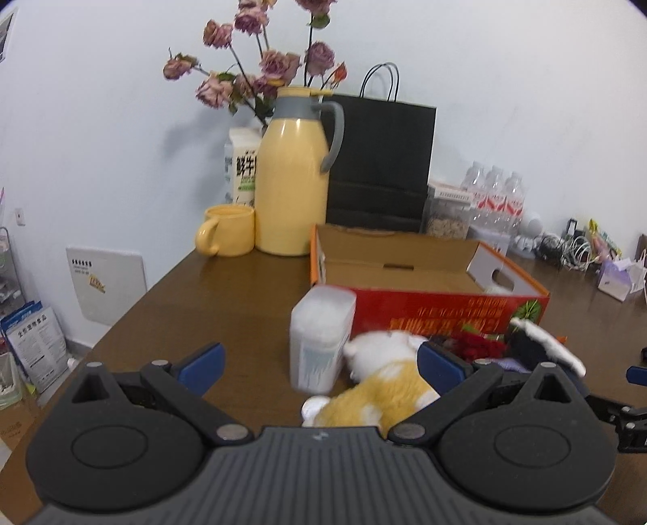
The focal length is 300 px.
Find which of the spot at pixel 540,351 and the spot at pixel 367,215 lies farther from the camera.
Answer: The spot at pixel 367,215.
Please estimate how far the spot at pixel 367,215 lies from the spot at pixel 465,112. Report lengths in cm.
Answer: About 39.8 cm.
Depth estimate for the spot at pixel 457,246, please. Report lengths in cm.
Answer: About 53.1 cm.
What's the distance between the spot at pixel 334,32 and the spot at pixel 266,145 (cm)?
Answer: About 41.4 cm.
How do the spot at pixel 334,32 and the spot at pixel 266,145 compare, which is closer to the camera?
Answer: The spot at pixel 266,145.
